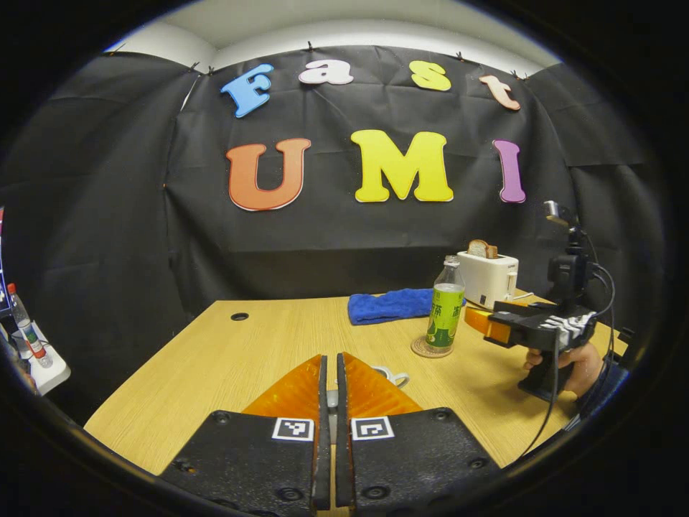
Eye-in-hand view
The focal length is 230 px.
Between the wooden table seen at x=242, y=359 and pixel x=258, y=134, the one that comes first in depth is the wooden table seen at x=242, y=359.
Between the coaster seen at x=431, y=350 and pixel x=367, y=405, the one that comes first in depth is pixel x=367, y=405.
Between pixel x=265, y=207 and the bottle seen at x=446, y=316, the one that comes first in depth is the bottle seen at x=446, y=316.
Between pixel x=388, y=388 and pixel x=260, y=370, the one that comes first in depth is pixel x=388, y=388.
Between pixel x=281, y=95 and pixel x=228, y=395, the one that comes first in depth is pixel x=228, y=395.
